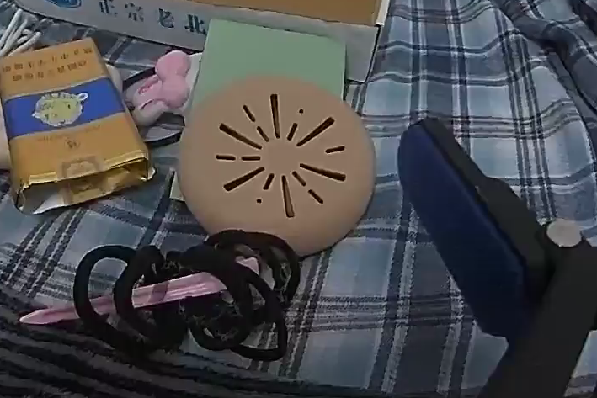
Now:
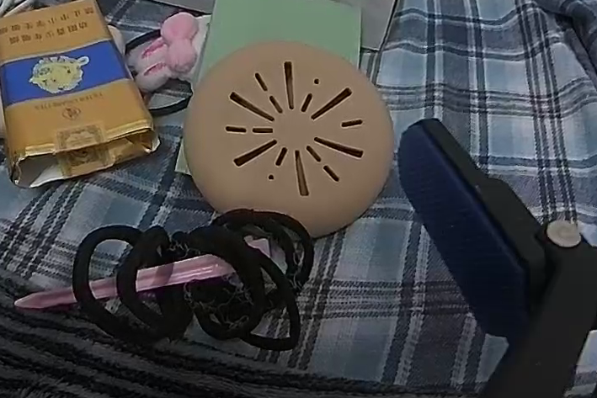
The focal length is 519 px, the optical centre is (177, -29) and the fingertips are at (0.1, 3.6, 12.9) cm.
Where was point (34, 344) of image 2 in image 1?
[37, 356]
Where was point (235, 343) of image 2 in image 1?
[227, 354]
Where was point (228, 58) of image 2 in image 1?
[218, 92]
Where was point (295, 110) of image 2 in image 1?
[282, 139]
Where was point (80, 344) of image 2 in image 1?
[81, 356]
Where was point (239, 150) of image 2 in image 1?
[229, 176]
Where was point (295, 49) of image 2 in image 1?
[281, 82]
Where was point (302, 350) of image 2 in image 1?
[291, 360]
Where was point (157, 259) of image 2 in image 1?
[152, 277]
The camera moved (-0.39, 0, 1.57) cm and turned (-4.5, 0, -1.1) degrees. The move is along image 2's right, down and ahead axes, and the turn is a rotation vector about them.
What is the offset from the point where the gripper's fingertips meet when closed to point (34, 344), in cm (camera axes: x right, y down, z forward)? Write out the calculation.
Match in image 1: (37, 356)
Lens distortion: too large to triangulate
Estimated depth ≈ 12.6 cm
Right of the camera ≈ -4.5 cm
Down from the camera ≈ 11.6 cm
From the fingertips = (right, down, depth) - fingertips = (-4.5, 11.6, 12.6) - (0.1, 3.6, 12.9) = (-4.6, 8.0, -0.3) cm
Is that point where the fingertips would close? no
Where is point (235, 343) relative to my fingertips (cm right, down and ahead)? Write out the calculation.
Match in image 1: (227, 354)
Lens distortion: too large to triangulate
Estimated depth ≈ 13.4 cm
Right of the camera ≈ 1.9 cm
Down from the camera ≈ 12.0 cm
From the fingertips = (right, down, depth) - fingertips = (1.9, 12.0, 13.4) - (0.1, 3.6, 12.9) = (1.8, 8.4, 0.5) cm
Is that point where the fingertips would close? no
